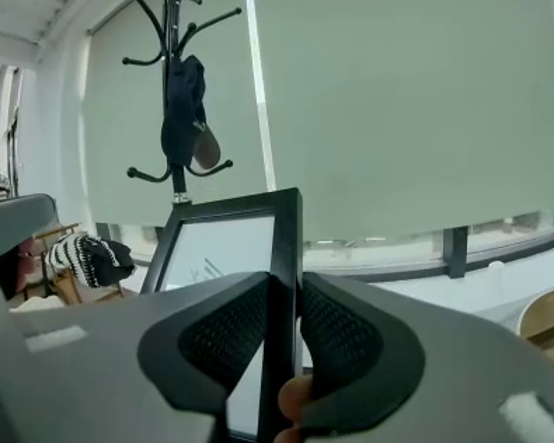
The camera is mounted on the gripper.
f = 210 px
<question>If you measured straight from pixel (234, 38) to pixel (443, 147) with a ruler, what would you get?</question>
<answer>Roughly 110.0 centimeters.</answer>
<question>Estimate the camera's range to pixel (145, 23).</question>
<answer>Approximately 91.6 centimeters.</answer>
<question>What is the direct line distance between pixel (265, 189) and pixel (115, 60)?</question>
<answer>approx 157.7 centimeters</answer>
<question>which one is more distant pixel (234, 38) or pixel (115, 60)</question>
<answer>Pixel (115, 60), by depth.</answer>
